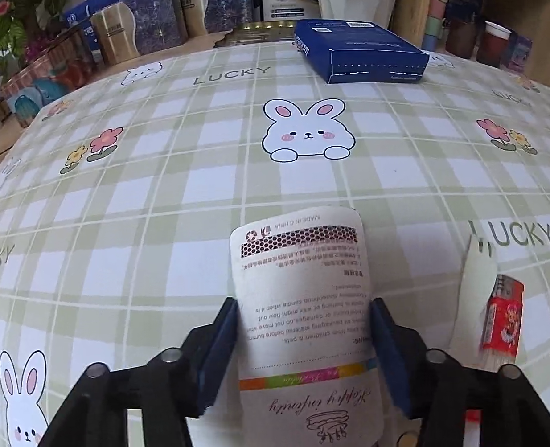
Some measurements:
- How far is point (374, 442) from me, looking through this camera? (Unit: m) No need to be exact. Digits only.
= 0.08
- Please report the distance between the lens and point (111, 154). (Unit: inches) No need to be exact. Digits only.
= 9
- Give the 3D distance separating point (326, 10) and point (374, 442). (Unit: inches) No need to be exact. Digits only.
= 23
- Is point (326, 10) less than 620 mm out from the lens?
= yes
